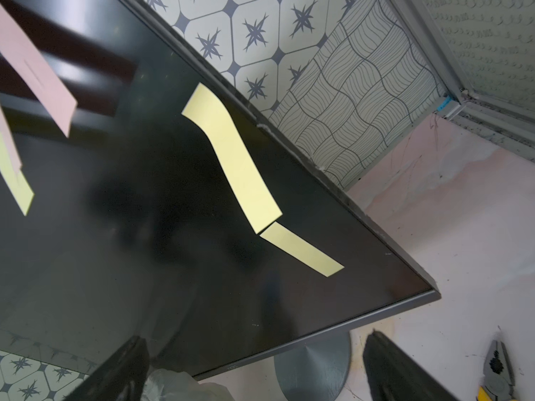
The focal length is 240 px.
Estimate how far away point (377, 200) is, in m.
0.518
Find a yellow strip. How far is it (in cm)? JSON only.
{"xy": [205, 110], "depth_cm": 12.5}
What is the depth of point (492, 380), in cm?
27.0
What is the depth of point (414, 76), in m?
0.493
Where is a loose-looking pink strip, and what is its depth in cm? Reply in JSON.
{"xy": [26, 67], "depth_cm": 10.4}
